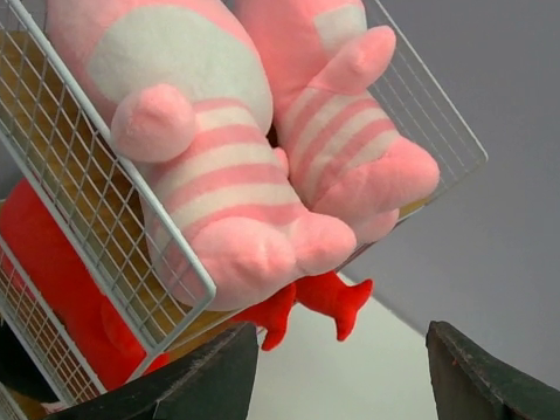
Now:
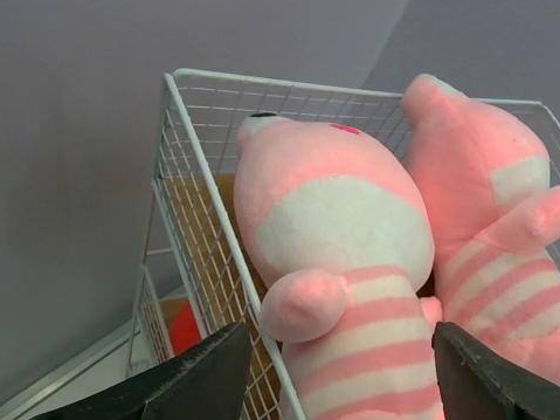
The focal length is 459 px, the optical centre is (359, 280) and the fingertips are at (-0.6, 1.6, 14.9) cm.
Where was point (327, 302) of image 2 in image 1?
[179, 112]
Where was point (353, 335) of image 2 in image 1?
[209, 156]
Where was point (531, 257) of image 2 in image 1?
[357, 98]
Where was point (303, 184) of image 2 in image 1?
[131, 10]
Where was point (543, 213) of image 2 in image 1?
[362, 51]
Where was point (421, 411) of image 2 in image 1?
[281, 222]
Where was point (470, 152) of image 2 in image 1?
out of view
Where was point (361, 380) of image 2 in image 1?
[224, 193]
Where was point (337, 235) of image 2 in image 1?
[176, 65]
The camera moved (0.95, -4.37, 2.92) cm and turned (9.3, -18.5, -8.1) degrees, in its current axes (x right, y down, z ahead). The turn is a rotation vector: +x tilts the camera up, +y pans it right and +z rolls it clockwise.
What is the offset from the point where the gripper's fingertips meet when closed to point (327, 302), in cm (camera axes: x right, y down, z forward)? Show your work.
Match in image 1: (179, 112)
Lens distortion: small
Without the rotation = (179, 112) rotated by (-9.3, 18.5, 8.1) degrees = (357, 189)
Shift in y = 189 - 302 = -113 px
Pixels from centre = 189 - 280 = -91 px
Depth = (focal length * move down - pixels from centre * move ahead) / shift = (459 * (-4.37) - (-91) * 2.92) / (-113) = (-2005.83 - (-265.72)) / (-113) = -1740.11 / (-113) = 15.4 cm
Right of the camera = (x - centre x) * depth / focal length = (327 - 359) * 15.4 / 459 = -1.1 cm
Down from the camera = (y - centre y) * depth / focal length = (302 - 280) * 15.4 / 459 = 0.7 cm
Offset = (right, down, depth) - fingertips = (-1.1, 0.7, 15.4) - (-0.6, 1.6, 14.9) = (-0.5, -0.9, 0.5) cm
Between the fingers? maybe
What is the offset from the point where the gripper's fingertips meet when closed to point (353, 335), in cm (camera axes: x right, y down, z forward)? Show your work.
Match in image 1: (209, 156)
Lens distortion: small
Without the rotation = (209, 156) rotated by (-9.3, 18.5, 8.1) degrees = (376, 229)
Shift in y = 229 - 335 = -106 px
Pixels from centre = 229 - 280 = -51 px
Depth = (focal length * move down - pixels from centre * move ahead) / shift = (459 * (-4.37) - (-51) * 2.92) / (-106) = (-2005.83 - (-148.92)) / (-106) = -1856.91 / (-106) = 17.5 cm
Right of the camera = (x - centre x) * depth / focal length = (353 - 359) * 17.5 / 459 = -0.2 cm
Down from the camera = (y - centre y) * depth / focal length = (335 - 280) * 17.5 / 459 = 2.1 cm
Offset = (right, down, depth) - fingertips = (-0.2, 2.1, 17.5) - (-0.6, 1.6, 14.9) = (0.4, 0.5, 2.6) cm
Between the fingers? no
